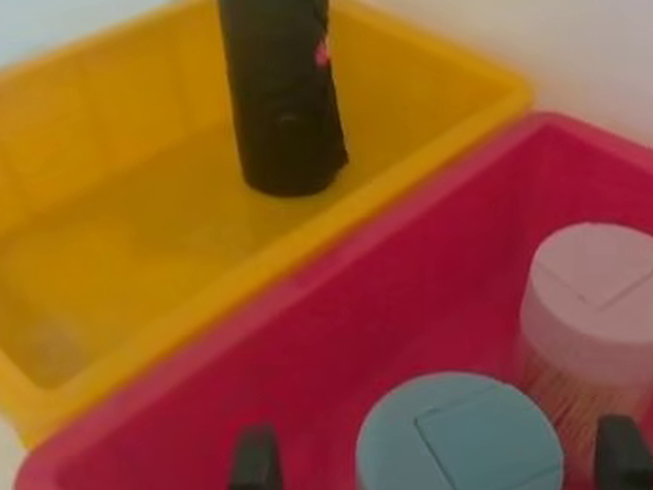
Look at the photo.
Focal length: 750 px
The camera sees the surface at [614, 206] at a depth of 11.2 in.
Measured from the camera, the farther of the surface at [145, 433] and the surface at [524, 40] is the surface at [524, 40].
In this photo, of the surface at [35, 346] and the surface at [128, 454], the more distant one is the surface at [35, 346].
